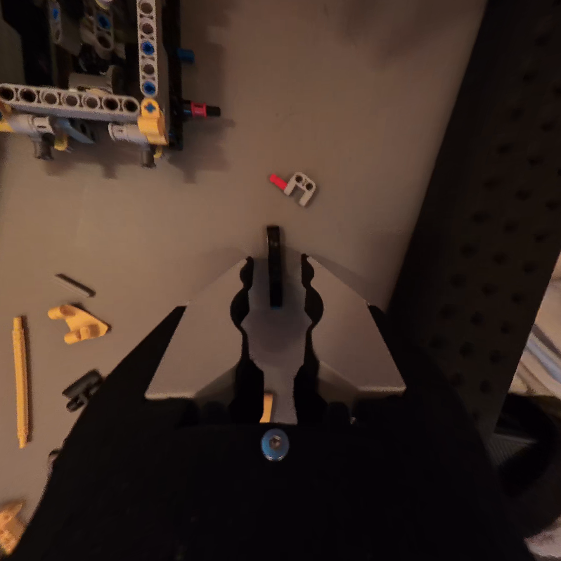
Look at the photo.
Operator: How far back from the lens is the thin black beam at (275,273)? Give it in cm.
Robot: ~15.5 centimetres
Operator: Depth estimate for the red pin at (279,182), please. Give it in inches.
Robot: ~5.8 inches
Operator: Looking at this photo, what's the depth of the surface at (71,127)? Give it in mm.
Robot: ~118 millimetres
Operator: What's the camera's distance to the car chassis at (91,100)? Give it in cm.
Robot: ~10.4 centimetres
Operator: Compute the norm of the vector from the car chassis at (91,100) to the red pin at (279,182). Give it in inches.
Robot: ~3.8 inches
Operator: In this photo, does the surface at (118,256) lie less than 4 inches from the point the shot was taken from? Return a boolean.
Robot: False
